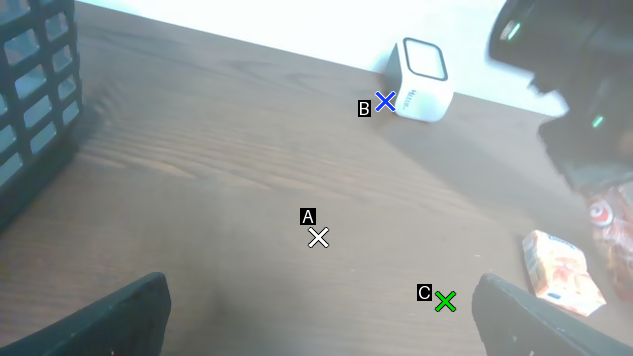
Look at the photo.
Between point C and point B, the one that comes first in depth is point C.
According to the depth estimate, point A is 0.294 metres from the camera.
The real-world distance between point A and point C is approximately 0.124 metres.
